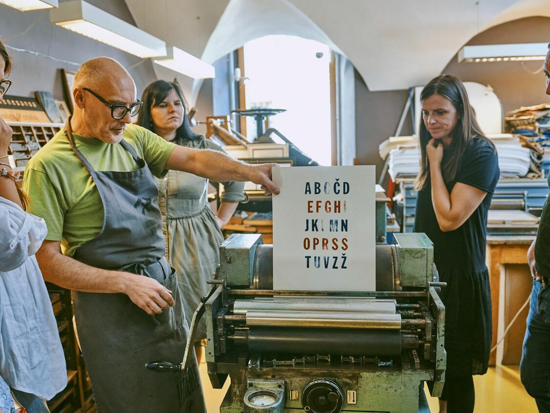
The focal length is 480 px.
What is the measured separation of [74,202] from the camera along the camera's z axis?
1422 millimetres

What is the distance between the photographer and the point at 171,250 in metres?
2.37

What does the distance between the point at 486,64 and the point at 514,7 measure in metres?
0.67

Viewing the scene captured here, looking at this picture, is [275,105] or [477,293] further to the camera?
[275,105]

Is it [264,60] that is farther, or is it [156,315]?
[264,60]

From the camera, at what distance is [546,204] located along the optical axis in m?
1.81

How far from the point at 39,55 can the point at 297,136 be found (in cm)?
426

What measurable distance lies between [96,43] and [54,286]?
123 inches

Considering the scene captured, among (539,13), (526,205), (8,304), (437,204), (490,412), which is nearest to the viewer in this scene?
(8,304)

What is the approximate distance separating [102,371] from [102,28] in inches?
80.5

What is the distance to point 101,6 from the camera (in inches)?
186

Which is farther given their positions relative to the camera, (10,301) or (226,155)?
(226,155)

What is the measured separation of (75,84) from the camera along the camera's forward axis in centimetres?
151

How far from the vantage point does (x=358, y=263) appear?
4.09ft

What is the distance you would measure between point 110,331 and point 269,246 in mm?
588

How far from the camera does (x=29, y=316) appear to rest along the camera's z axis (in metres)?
1.31

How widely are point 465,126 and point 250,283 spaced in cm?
122

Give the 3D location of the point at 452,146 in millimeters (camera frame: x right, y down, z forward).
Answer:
(744, -251, 2022)

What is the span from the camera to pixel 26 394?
51.7 inches

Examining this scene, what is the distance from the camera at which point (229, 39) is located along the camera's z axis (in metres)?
6.30

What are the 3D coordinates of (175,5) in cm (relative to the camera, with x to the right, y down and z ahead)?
(-116, -234, 549)

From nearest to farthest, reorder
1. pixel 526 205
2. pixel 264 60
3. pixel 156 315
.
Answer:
pixel 156 315, pixel 526 205, pixel 264 60

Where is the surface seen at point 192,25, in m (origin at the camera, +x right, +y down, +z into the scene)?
(-0.99, -2.16, 5.66)
